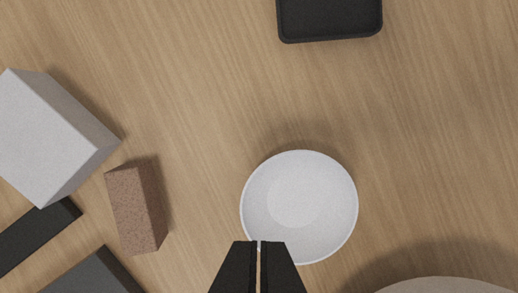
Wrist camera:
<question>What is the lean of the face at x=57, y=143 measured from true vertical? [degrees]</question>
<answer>90</answer>
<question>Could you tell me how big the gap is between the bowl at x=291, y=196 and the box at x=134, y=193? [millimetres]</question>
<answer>68</answer>
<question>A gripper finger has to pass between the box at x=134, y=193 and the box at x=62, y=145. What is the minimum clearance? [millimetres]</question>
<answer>13</answer>
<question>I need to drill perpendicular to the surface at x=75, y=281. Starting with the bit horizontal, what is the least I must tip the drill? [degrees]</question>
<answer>90</answer>
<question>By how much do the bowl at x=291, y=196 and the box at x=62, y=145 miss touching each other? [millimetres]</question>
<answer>111</answer>
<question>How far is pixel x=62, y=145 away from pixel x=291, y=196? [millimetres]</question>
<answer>185</answer>
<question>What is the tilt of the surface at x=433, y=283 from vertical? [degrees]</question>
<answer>14</answer>
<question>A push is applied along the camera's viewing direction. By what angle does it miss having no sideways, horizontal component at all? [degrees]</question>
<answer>8</answer>
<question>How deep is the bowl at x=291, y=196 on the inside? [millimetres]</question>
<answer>23</answer>
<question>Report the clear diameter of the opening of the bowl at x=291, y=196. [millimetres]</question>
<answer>95</answer>
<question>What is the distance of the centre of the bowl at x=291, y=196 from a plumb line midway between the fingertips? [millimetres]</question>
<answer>55</answer>
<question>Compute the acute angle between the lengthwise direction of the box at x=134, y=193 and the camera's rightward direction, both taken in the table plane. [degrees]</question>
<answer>79</answer>
